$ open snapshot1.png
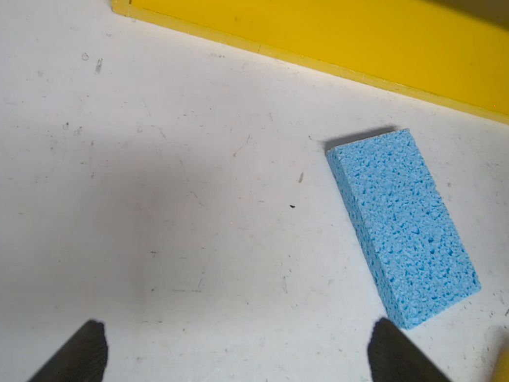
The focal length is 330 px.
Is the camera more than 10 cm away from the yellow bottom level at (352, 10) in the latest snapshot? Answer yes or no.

Yes

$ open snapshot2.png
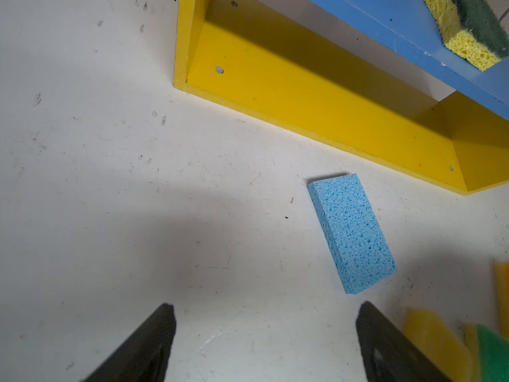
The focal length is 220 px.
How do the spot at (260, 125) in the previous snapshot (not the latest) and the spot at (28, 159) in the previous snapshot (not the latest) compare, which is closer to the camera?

That's the spot at (28, 159) in the previous snapshot (not the latest).

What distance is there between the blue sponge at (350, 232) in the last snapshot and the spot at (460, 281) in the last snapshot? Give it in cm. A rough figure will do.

Estimated: 21 cm.

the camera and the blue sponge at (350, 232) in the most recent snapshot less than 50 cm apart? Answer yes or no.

Yes

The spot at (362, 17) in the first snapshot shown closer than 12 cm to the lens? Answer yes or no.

No

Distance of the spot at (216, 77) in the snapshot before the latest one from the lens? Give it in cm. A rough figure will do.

Close to 24 cm.

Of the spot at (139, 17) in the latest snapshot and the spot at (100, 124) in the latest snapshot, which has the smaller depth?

The spot at (100, 124) in the latest snapshot, I think.

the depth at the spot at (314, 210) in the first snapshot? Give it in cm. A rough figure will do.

The depth is 24 cm.

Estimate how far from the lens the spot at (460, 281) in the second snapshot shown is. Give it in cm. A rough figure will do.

31 cm or so.

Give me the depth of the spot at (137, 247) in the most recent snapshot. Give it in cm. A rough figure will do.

19 cm.

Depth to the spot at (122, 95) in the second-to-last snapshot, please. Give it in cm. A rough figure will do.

About 21 cm from the camera.

